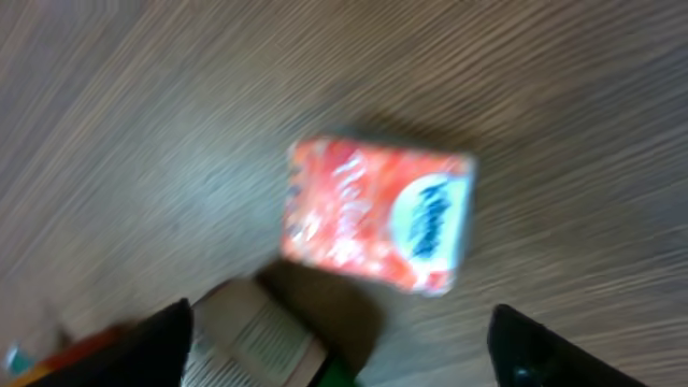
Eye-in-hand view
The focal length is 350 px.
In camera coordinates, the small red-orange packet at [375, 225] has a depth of 134 millimetres.
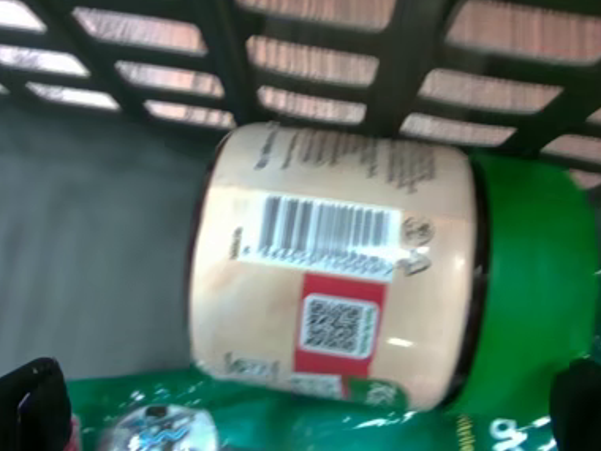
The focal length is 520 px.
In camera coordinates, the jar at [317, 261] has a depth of 103 millimetres.
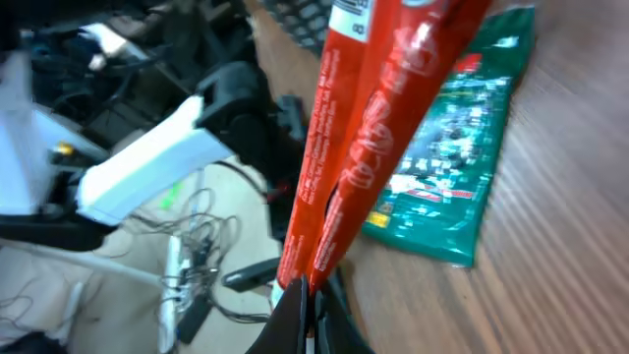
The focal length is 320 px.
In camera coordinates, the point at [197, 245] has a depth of 471 millimetres.
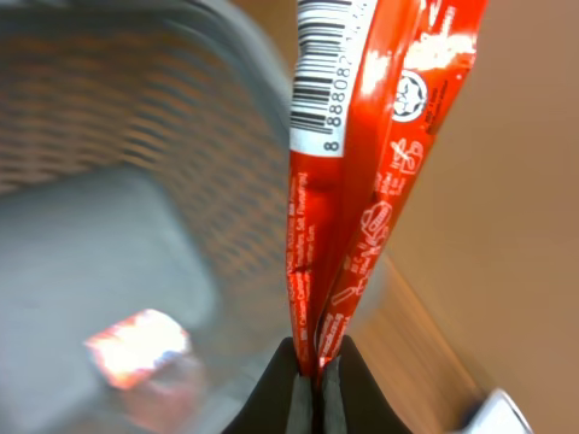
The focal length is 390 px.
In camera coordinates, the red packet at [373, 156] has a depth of 72 millimetres.
